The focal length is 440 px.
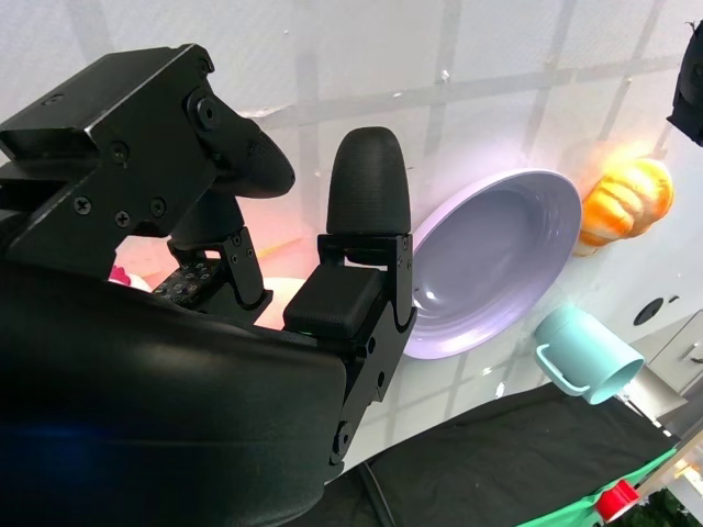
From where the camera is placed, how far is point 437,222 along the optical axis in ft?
1.065

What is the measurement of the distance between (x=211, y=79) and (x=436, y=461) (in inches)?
32.31

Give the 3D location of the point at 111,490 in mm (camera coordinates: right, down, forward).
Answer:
(-31, 29, 55)

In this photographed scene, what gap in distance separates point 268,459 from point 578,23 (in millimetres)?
331

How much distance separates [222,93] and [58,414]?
0.194 meters

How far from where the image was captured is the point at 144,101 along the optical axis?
7.3 cm

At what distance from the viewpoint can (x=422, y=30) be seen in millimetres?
240

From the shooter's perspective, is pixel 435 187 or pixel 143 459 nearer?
pixel 143 459

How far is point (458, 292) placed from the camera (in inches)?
15.95

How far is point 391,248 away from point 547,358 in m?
0.445

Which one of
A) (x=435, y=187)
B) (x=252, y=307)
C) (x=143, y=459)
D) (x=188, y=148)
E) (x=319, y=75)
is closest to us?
(x=143, y=459)

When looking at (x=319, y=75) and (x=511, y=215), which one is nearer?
(x=319, y=75)

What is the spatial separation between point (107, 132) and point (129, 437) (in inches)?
1.81

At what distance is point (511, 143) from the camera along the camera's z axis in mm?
325

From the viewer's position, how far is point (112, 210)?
0.228 ft

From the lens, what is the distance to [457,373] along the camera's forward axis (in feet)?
1.724

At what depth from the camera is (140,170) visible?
7.4 cm

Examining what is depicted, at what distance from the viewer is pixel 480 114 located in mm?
295

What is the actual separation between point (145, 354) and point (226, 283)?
75 mm

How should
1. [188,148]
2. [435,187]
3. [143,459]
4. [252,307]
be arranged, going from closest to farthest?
[143,459] → [188,148] → [252,307] → [435,187]

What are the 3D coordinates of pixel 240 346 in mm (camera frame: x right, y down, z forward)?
(-19, 13, 70)

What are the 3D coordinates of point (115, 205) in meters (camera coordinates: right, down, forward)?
(-0.039, -0.010, 0.070)

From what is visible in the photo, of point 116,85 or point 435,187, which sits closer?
point 116,85
